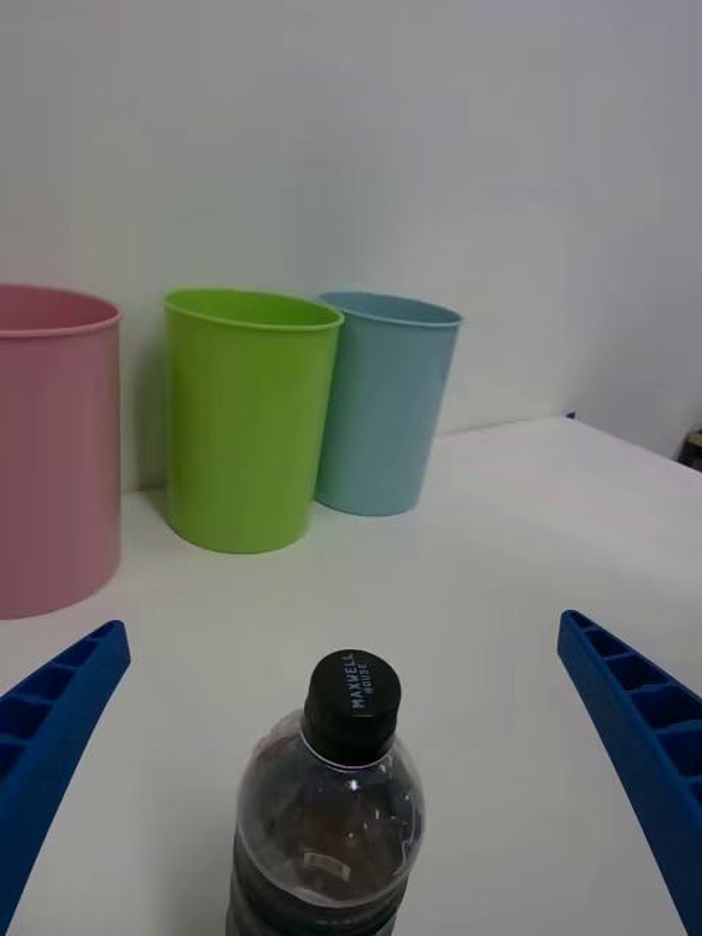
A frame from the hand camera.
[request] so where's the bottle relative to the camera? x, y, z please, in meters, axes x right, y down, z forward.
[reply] (-0.006, 0.111, 0.184)
